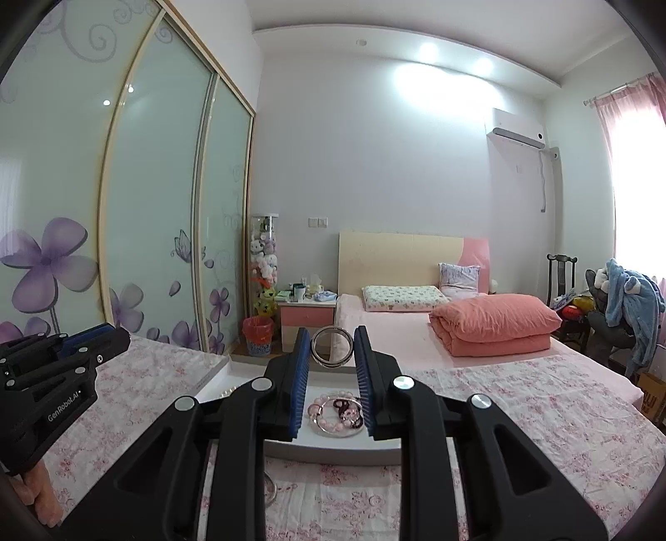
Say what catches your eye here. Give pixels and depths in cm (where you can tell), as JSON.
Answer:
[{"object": "tray", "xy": [333, 450], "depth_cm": 23.3}, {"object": "silver ring", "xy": [331, 353]}]

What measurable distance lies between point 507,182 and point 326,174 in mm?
1944

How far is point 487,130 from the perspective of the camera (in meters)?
2.086

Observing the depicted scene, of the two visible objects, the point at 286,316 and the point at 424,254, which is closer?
the point at 286,316

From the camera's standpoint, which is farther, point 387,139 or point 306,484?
point 387,139

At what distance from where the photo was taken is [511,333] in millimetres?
1024

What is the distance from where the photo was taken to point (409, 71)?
2.077m

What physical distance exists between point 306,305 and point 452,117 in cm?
237.3

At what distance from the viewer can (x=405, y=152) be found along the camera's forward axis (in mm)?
2204

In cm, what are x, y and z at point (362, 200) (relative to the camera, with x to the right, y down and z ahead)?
(27.3, -64.0, 227.8)

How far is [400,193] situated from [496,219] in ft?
3.557

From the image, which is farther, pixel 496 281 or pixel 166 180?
pixel 496 281

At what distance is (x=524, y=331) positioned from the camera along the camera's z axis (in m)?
1.014

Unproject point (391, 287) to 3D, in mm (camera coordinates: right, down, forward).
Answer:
(489, 145, 2122)

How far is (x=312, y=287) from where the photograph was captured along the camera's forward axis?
2.238 metres

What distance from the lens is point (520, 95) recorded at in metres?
1.998

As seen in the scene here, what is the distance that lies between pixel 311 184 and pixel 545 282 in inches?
113.41

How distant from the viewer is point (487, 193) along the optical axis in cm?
220.6
